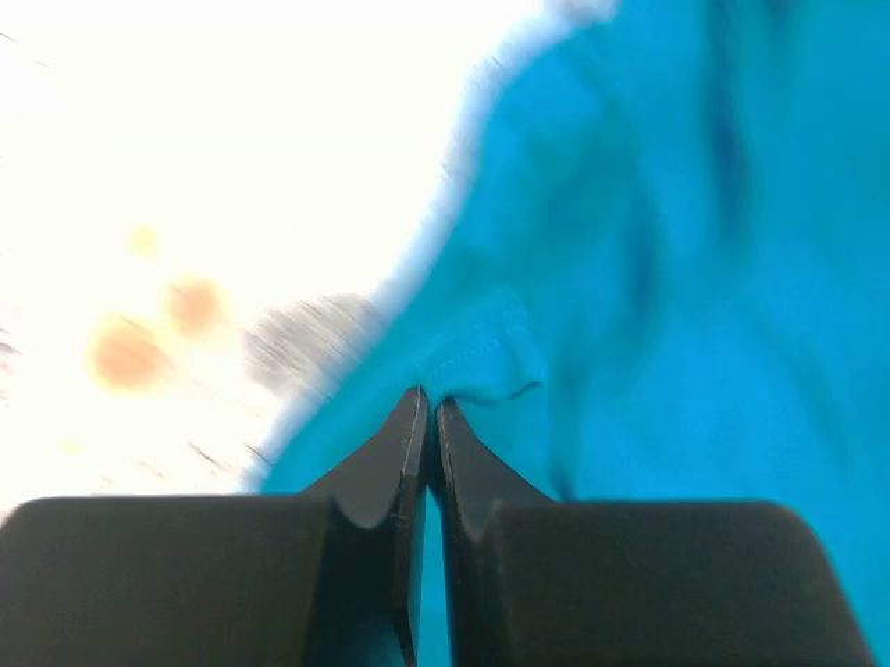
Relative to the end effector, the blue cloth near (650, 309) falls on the right.
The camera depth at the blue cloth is two hundred forty-two millimetres.
